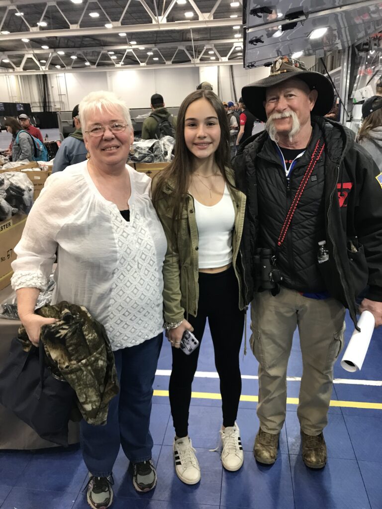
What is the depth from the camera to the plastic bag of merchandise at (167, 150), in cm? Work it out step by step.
Opposite edges: (164, 136), (170, 160)
Real span across the view: about 34.8 cm
Span in pixels = sqrt((170 - 164)^2 + (160 - 136)^2) = 25 px
Focal length: about 370 px
Depth = focal length * real span / span in pixels = 370 * 34.8 / 25 = 515.0 cm
